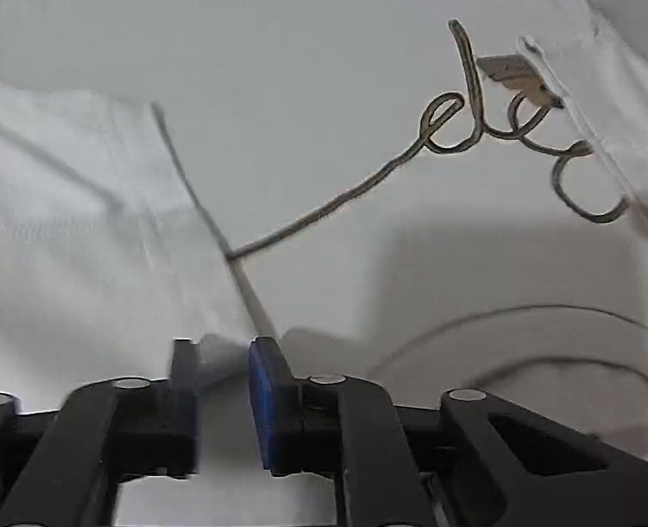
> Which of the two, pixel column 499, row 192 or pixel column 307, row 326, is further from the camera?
Pixel column 499, row 192 is further.
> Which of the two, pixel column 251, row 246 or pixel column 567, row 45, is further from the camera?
Pixel column 567, row 45 is further.
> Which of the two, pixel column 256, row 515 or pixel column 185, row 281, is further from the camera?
Pixel column 185, row 281 is further.
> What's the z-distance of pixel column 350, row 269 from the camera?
I'd estimate 215 mm.
